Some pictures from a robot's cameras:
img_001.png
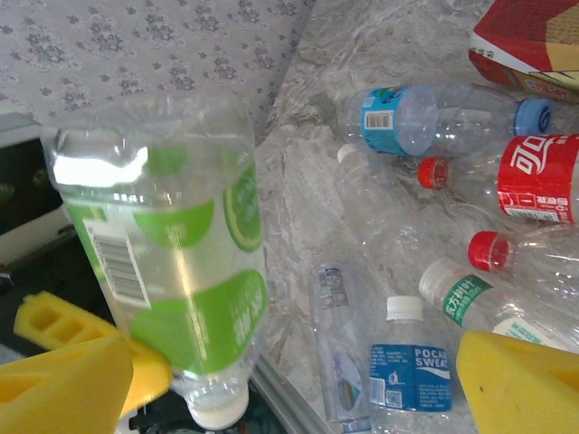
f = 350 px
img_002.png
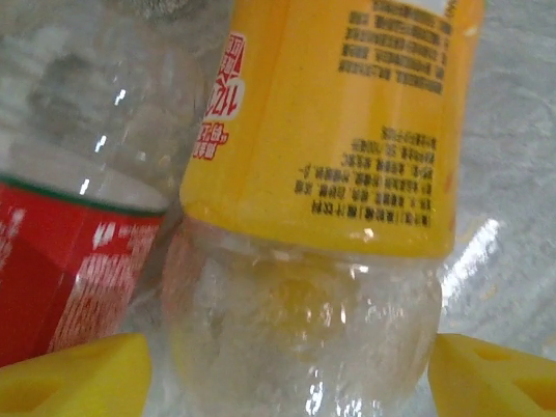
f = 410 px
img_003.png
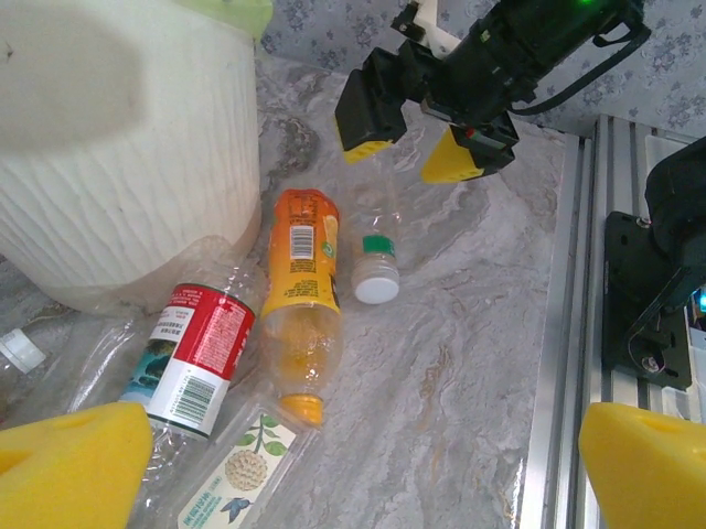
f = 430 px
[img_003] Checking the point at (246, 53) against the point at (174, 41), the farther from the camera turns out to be the point at (246, 53).
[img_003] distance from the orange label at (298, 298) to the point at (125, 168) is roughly 139 millimetres
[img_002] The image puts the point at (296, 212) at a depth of 69 millimetres.
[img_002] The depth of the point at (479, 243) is 132 millimetres.
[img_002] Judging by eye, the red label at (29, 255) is 72 millimetres from the camera.
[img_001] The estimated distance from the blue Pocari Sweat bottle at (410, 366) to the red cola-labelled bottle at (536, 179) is 162 millimetres.
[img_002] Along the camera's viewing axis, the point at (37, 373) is 72 millimetres out.
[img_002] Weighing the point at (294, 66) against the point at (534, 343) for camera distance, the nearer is the point at (294, 66).
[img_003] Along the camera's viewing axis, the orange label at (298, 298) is 317 millimetres out.
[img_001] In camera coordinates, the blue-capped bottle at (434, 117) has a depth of 322 millimetres.
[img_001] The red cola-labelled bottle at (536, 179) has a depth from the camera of 237 millimetres.
